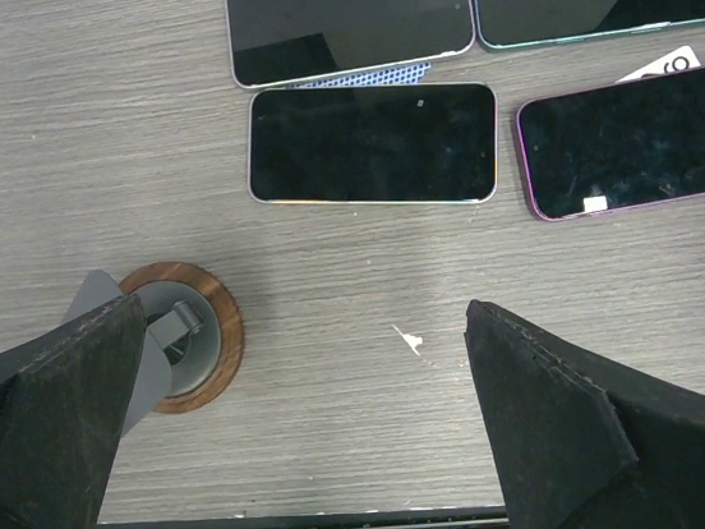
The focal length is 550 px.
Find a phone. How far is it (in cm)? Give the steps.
Pixel: (680, 134)
Edges: (648, 80), (670, 198)
Size in the image = √((670 − 648)² + (198 − 80)²) = 120 px
True size ≈ 6.7 cm
Distance = focal length × true size ÷ size in the image = 550 × 6.7 ÷ 120 = 30.7 cm
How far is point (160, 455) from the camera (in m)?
0.346
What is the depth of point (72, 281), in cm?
35.8
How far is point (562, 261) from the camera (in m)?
0.318
